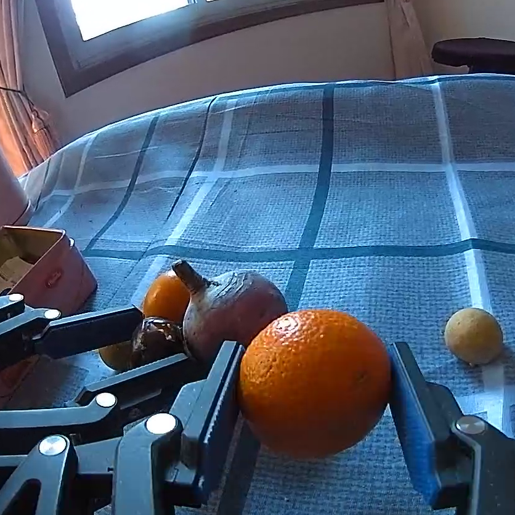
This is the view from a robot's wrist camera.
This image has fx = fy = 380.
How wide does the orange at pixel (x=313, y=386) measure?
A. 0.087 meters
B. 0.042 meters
B
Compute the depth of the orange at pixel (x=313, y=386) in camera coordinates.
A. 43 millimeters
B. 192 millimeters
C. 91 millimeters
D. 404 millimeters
C
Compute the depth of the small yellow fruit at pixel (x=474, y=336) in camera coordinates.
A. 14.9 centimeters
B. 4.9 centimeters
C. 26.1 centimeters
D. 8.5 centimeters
A
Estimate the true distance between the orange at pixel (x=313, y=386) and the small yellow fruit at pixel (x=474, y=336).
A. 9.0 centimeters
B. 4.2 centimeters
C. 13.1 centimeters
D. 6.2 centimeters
A
